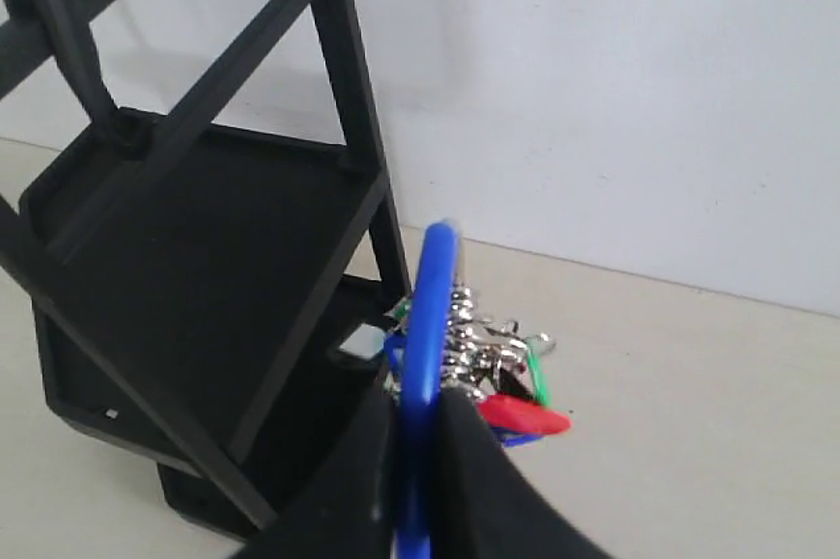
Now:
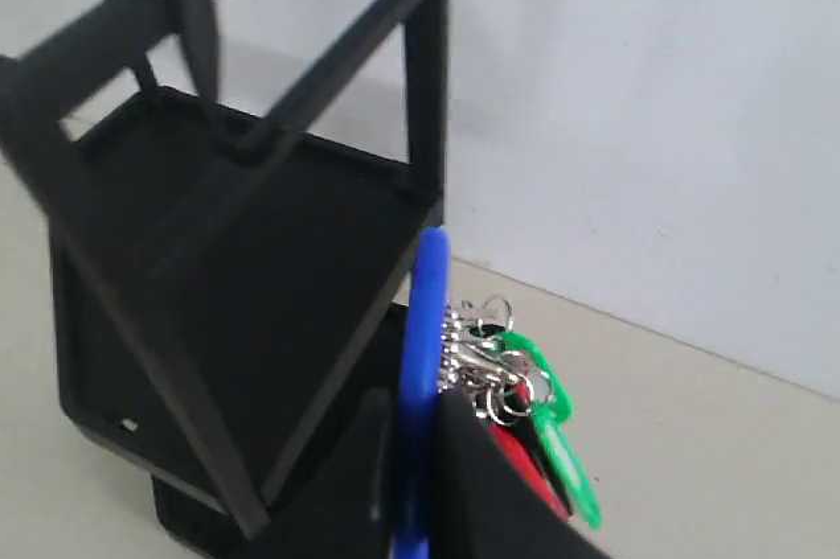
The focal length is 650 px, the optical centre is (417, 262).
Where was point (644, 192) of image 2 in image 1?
[578, 142]
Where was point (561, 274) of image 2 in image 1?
[521, 231]
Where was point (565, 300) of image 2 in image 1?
[529, 256]
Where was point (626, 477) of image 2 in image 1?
[596, 412]
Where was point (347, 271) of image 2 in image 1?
[297, 251]
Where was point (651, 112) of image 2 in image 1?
[568, 66]
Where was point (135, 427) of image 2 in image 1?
[116, 415]
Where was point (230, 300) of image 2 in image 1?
[193, 291]
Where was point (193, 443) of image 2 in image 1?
[153, 413]
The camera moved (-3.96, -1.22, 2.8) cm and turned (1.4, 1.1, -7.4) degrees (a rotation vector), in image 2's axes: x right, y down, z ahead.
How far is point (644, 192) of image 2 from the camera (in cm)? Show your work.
Match in image 1: (578, 142)
Lens distortion: small
Without the rotation = (578, 142) rotated by (-1.4, -1.1, 7.4) degrees = (577, 180)
Shift in x = 577 − 644 = -67 px
Pixels from centre = 577 − 417 = 160 px
Depth = (focal length × move right − pixels from centre × move ahead) / shift = (650 × (-3.96) − 160 × 2.8) / (-67) = (-2574 − 448) / (-67) = -3022 / (-67) = 45.1 cm
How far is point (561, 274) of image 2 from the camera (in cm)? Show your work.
Match in image 1: (521, 231)
Lens distortion: small
Without the rotation = (521, 231) rotated by (-1.4, -1.1, 7.4) degrees = (510, 260)
Shift in x = 510 − 561 = -51 px
Pixels from centre = 510 − 417 = 93 px
Depth = (focal length × move right − pixels from centre × move ahead) / shift = (650 × (-3.96) − 93 × 2.8) / (-51) = (-2574 − 260.4) / (-51) = -2834.4 / (-51) = 55.6 cm
